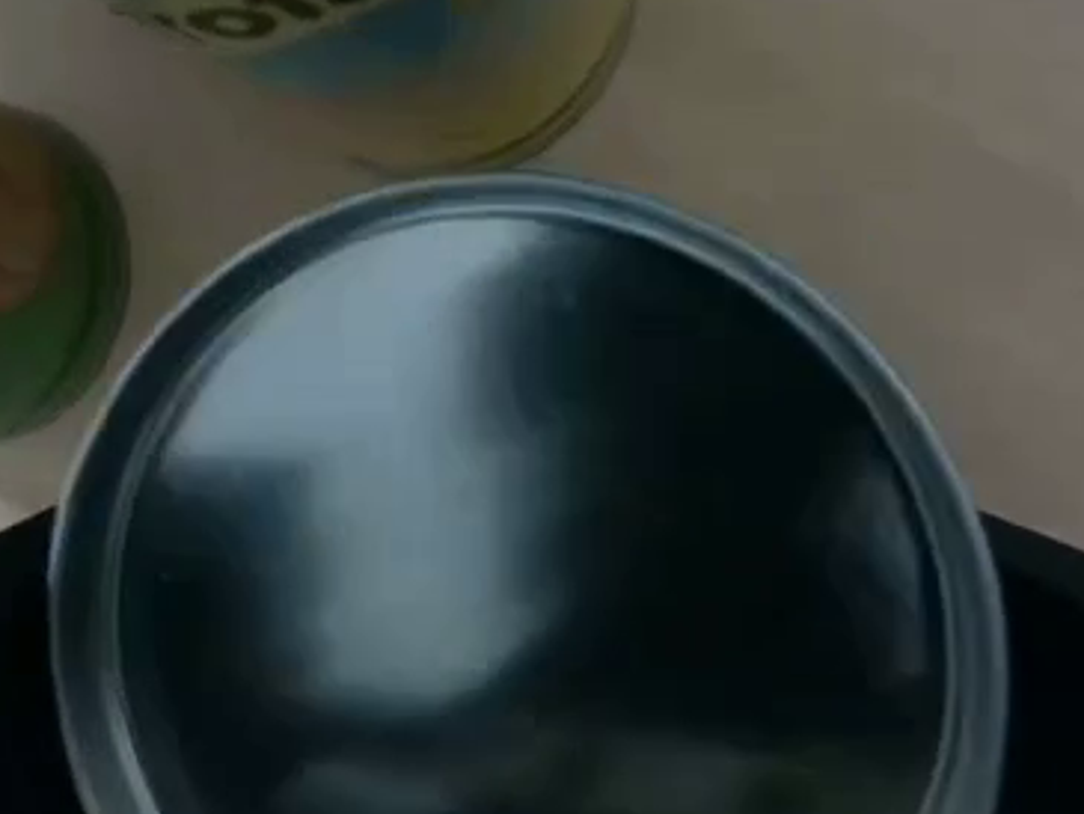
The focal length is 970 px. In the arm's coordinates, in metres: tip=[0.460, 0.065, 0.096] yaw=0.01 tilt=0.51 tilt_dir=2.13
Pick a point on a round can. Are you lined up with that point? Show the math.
Round can: pixel (530, 589)
Where the gripper would land: (535, 525)
Offset right in the picture ~ 0.006 m
Offset up in the picture ~ -0.002 m
Picture right, in the arm's axes = (cos(yaw), sin(yaw)) = (cos(0.01), sin(0.01)) = (1.000, 0.010)
Picture up, in the arm's axes = (-sin(yaw), cos(yaw)) = (-0.010, 1.000)
Move = offset right * picture right + offset up * picture up = 0.006 * (1.000, 0.010) + (-0.002) * (-0.010, 1.000) = (0.006, -0.002) m
New position = tip + move = (0.460, 0.065) + (0.006, -0.002) = (0.466, 0.063) m
Length of the move = sqrt(0.006**2 + (-0.002)**2) = 0.006 m
Lined up (within 0.02 m)? 0.006 < 0.02, so yes
